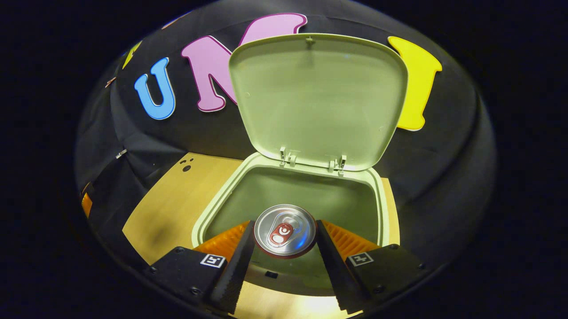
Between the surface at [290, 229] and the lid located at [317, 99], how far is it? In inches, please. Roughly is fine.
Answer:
6
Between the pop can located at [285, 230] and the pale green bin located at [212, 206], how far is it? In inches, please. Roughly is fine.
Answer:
4
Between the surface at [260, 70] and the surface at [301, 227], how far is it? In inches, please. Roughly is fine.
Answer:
7
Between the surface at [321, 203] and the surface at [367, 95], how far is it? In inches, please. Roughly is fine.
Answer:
10
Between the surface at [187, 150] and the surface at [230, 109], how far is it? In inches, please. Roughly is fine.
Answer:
22
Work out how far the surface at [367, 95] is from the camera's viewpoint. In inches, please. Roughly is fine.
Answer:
4
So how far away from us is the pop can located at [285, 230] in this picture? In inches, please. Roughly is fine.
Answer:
5
